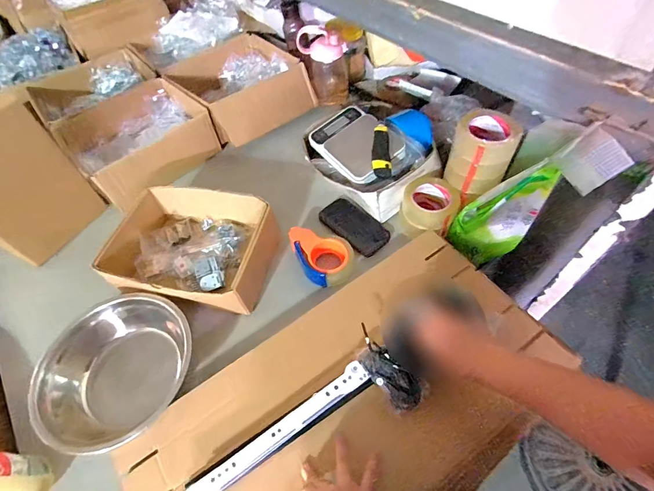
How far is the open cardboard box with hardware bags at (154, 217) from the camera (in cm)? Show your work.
Endpoints: (114, 231), (272, 266)
True size ≈ 33.7 cm
Apparent size = √((272 − 114)² + (266 − 231)²) = 162 px
Focal length ≈ 350 px
Distance = focal length × true size / apparent size = 350 × 33.7 / 162 = 72.8 cm
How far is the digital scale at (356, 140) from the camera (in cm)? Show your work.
Endpoints: (316, 125), (375, 179)
True size ≈ 18.5 cm
Apparent size = √((375 − 316)² + (179 − 125)²) = 80 px
Distance = focal length × true size / apparent size = 350 × 18.5 / 80 = 80.9 cm
